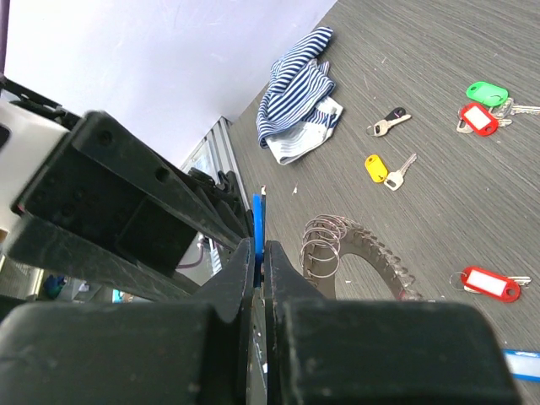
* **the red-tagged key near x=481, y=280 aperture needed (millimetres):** 20
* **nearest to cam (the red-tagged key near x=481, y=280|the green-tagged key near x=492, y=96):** red-tagged key
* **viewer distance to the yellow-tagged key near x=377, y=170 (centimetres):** 44.3
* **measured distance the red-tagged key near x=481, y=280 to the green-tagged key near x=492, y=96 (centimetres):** 20.6
